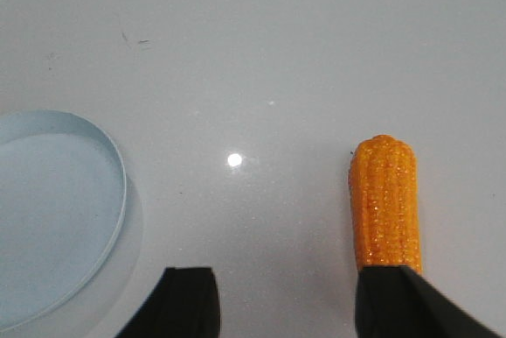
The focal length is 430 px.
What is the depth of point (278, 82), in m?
0.392
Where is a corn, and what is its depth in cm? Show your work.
Pixel: (383, 187)
Opposite edges: (351, 206), (416, 203)
Apparent span = √((416 − 351)² + (206 − 203)²) = 65 px
True span ≈ 4.3 cm
Depth = focal length × true span ÷ apparent span = 430 × 4.3 ÷ 65 = 28.4 cm
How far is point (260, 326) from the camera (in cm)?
29.4
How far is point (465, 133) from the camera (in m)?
0.351
